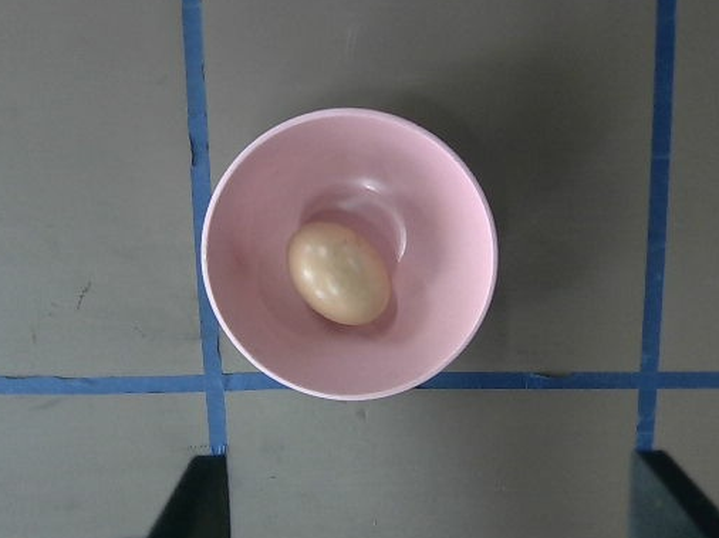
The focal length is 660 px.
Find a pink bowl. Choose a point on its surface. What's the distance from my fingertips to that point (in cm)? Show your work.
Where the fingertips would meet: pixel (424, 467), depth ≈ 16.0 cm
Pink bowl: pixel (364, 169), depth ≈ 33.4 cm
Forward = object depth − fingertip depth = 33.4 − 16.0 = 17.4 cm
Right of the fingertips ≈ -1.8 cm
Down from the fingertips ≈ -8.9 cm
Distance = √(forward² + right² + down²) = √(17.4² + (-1.8)² + (-8.9)²) = 19.6 cm
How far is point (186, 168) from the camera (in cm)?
34.9
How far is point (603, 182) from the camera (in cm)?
34.3
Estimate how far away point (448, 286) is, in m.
0.328
